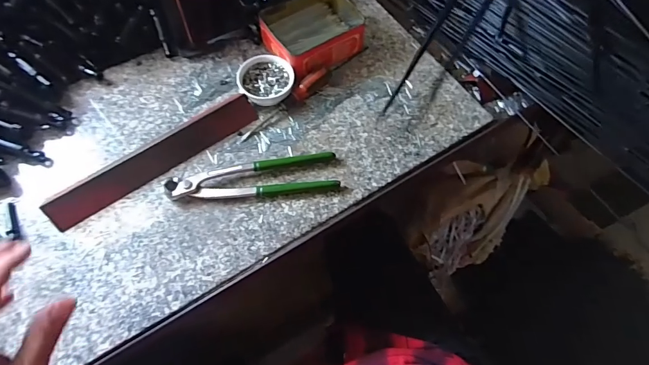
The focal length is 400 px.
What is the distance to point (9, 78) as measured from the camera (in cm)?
51.7

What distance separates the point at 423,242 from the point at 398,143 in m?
0.553

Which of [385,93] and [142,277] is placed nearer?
[142,277]

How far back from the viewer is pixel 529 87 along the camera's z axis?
21.41 inches

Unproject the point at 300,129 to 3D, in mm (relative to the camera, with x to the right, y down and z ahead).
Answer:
(-31, -69, 519)

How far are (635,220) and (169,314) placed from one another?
1435 mm

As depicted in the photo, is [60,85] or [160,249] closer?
[160,249]

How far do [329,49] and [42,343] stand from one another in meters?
0.445

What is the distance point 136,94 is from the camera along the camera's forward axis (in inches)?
21.47

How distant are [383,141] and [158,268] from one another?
30.7 centimetres

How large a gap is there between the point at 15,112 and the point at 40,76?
0.056 meters

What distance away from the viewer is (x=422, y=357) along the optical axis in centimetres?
49.2

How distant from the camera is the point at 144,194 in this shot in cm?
47.5

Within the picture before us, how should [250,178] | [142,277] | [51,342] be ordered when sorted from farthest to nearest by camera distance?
[250,178], [142,277], [51,342]

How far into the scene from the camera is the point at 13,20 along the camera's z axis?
537 mm

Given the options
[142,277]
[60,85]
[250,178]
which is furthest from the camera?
[60,85]

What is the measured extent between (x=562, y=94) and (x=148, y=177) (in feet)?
1.796

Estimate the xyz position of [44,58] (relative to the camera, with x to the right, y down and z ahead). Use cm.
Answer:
(-37.2, -16.5, 52.9)

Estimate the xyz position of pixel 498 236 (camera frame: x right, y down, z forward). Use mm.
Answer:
(430, 134, 984)

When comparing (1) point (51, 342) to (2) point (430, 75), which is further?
(2) point (430, 75)

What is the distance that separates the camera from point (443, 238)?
0.998 meters

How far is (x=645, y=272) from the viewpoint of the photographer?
1.295 m

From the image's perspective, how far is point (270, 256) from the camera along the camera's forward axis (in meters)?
0.444
